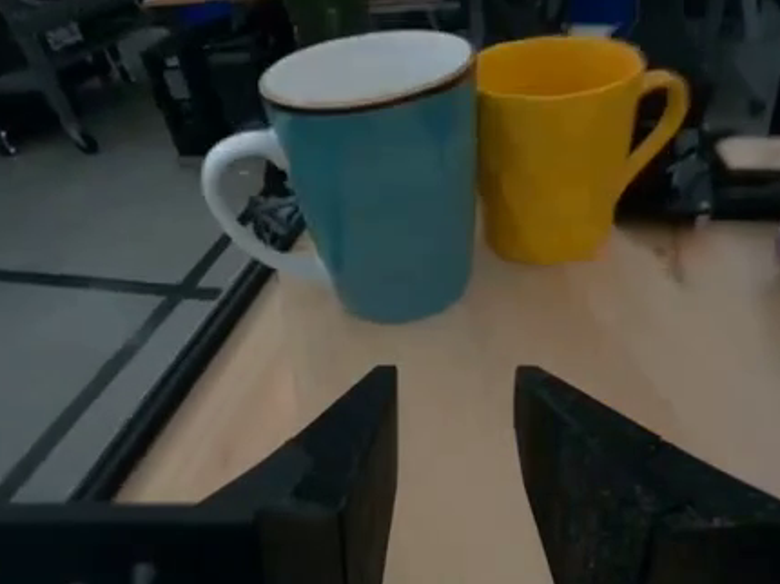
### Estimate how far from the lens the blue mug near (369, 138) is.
Maybe 22.2 centimetres.

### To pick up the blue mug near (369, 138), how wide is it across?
It's about 11.5 centimetres across.

